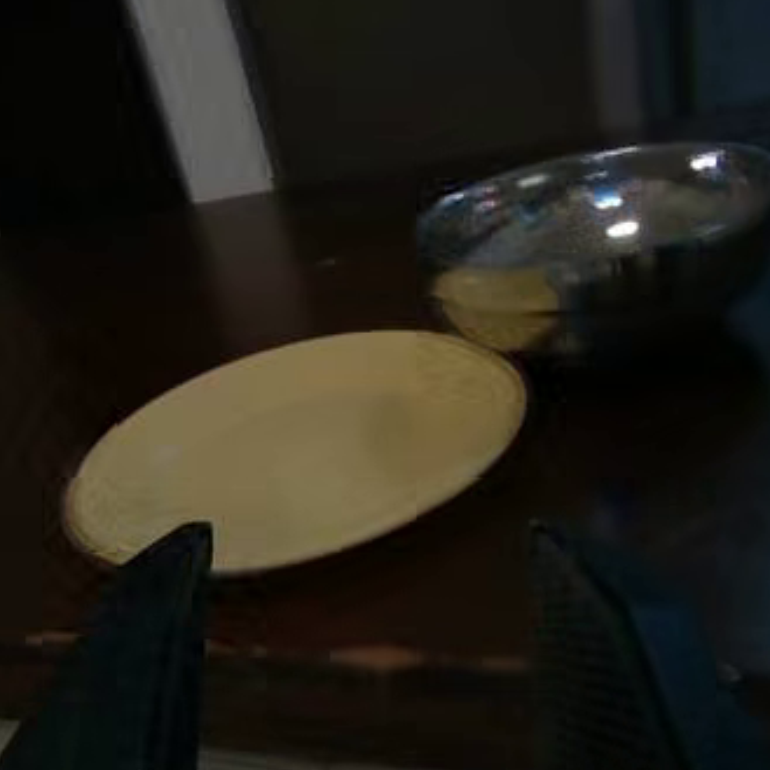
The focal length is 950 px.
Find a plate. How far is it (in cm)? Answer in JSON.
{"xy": [305, 450], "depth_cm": 41.4}
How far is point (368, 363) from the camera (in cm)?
46.2
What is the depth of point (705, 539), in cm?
30.4
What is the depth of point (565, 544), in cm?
9.7
